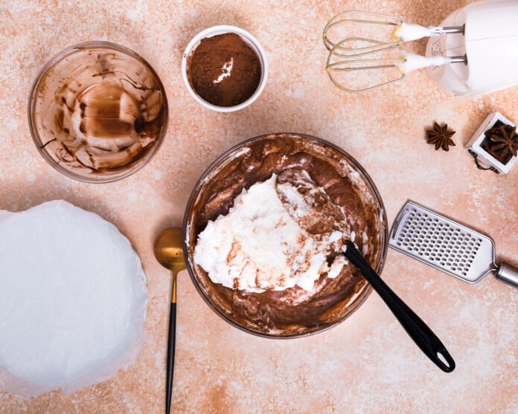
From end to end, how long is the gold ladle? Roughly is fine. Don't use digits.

one hundred ninety-nine millimetres

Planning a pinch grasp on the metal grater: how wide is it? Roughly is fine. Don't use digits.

fifty-four millimetres

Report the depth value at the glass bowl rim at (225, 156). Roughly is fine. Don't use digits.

five hundred fifty-three millimetres

